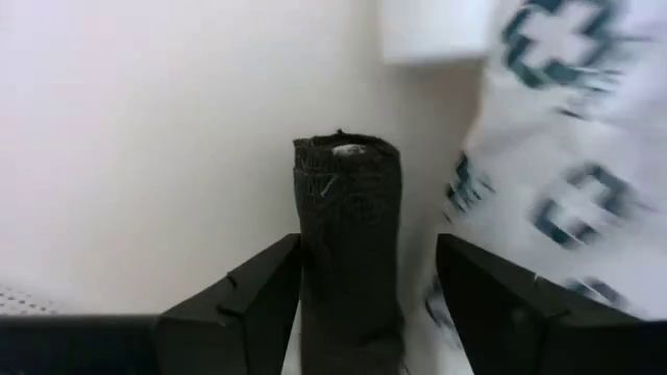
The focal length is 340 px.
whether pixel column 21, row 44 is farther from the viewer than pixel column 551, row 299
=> Yes
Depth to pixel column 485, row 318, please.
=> 0.077 m
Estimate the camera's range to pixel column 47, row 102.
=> 0.117 m
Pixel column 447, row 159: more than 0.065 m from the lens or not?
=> Yes
